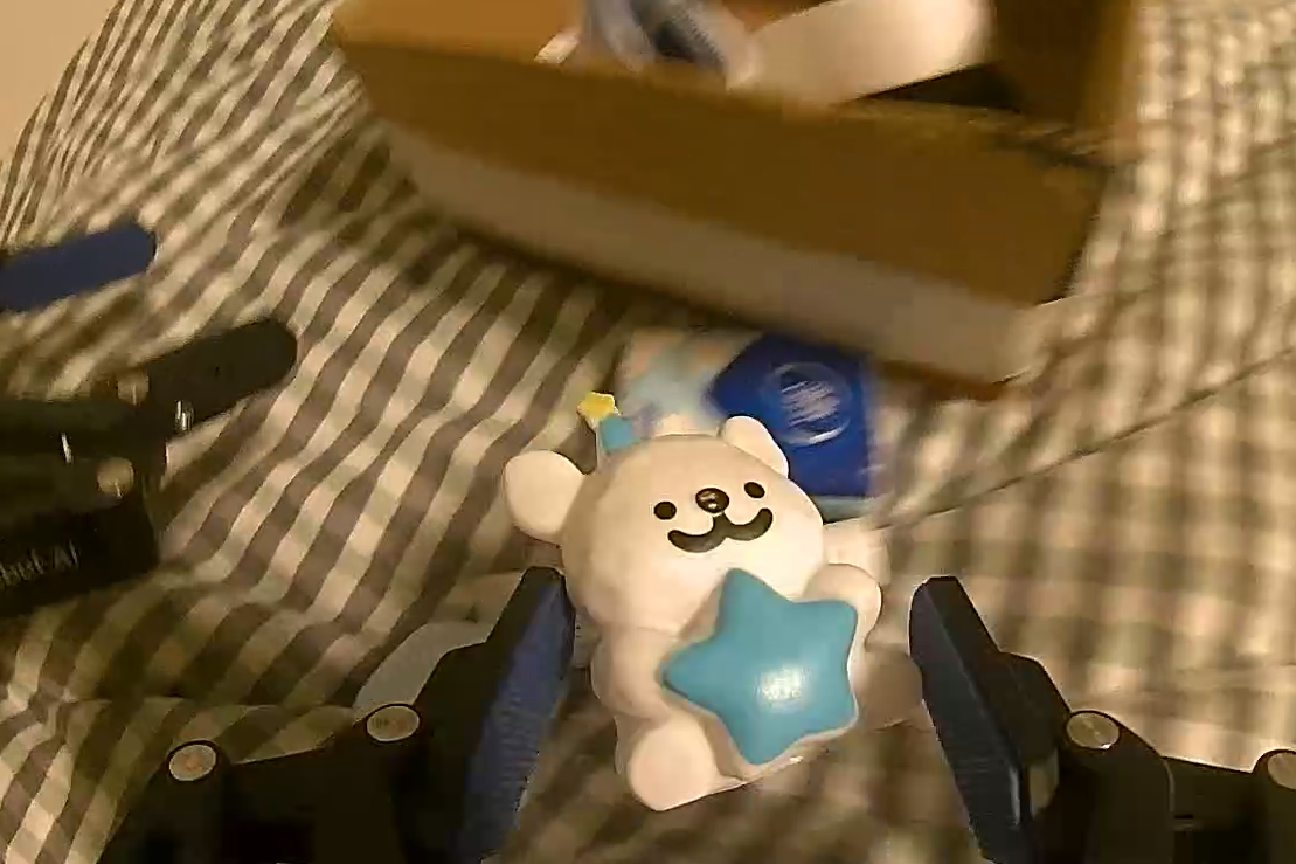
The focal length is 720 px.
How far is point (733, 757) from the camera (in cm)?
9.3
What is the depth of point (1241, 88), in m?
0.249
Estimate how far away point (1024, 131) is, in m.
0.118
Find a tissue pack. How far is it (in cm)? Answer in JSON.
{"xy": [804, 410], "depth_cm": 19.6}
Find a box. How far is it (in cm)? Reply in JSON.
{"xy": [746, 177], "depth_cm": 15.6}
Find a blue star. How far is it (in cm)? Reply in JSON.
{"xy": [764, 671], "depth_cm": 9.6}
